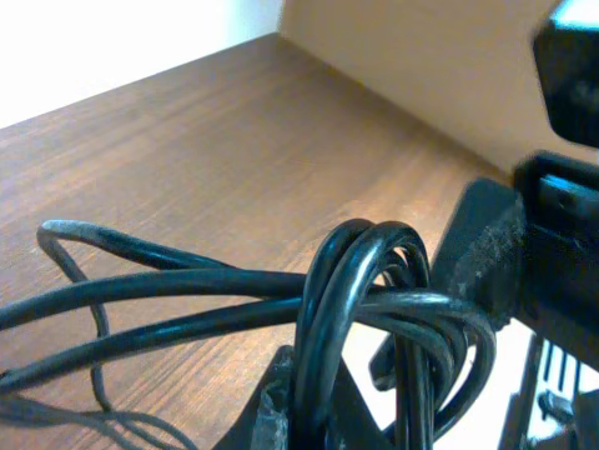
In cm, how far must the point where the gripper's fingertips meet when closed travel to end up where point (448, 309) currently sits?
3.8

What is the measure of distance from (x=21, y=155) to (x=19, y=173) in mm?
32

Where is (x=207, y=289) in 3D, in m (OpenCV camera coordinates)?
(-0.020, 0.014, 0.091)

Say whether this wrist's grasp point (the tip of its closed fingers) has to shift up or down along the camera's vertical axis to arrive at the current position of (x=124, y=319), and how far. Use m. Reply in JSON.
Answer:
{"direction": "down", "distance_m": 0.065}

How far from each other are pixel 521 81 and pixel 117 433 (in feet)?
2.67

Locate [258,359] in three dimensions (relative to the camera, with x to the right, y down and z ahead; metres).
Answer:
(-0.043, 0.144, 0.438)

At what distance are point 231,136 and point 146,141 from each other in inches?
5.19

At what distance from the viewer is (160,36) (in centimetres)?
68.7

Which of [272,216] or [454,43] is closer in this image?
[272,216]

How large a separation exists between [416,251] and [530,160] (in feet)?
0.27

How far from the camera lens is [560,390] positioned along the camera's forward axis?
47.5 centimetres

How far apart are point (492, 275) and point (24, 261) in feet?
1.55

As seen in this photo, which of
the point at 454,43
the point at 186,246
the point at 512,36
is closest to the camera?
the point at 186,246

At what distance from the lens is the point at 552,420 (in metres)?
0.45

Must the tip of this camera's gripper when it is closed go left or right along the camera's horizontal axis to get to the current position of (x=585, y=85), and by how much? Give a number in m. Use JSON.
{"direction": "right", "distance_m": 0.071}

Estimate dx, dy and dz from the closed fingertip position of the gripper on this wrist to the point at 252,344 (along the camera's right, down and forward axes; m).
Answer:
(-0.054, 0.097, 0.351)

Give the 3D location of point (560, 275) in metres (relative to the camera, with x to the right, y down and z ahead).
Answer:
(0.096, 0.019, 0.144)

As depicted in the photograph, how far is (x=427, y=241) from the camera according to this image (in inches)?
24.62

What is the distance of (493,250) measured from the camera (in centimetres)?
13.9

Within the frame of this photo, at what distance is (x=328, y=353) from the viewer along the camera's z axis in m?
0.07

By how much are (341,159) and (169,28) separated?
36.7 cm

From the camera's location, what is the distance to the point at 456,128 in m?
0.84

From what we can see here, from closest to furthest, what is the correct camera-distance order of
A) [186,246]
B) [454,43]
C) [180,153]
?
[186,246] → [180,153] → [454,43]

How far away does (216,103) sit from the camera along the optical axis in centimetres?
71.9

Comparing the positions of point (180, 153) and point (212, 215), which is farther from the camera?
point (180, 153)

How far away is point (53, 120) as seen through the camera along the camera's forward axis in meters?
0.59

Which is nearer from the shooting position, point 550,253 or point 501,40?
point 550,253
